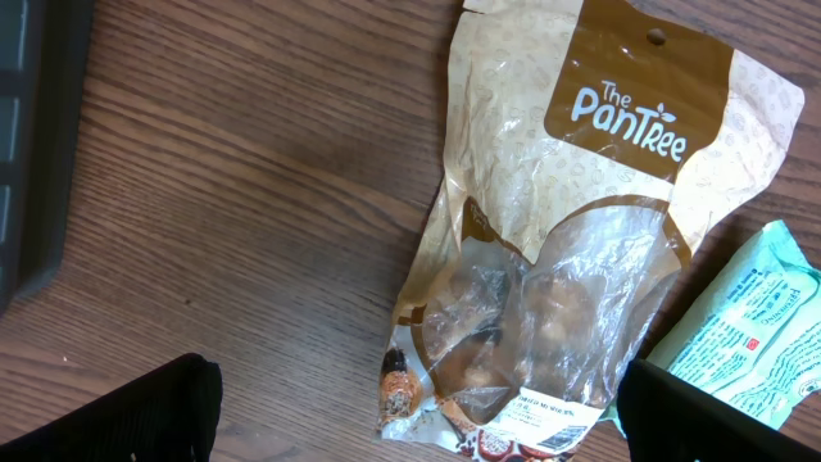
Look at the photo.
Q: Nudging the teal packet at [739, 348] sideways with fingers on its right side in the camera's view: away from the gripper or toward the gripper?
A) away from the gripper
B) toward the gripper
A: B
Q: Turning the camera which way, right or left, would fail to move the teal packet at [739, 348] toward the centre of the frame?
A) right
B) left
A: B
